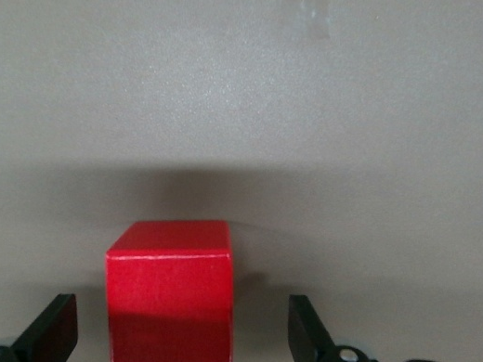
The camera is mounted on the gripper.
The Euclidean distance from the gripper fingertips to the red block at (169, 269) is 1.4 in.
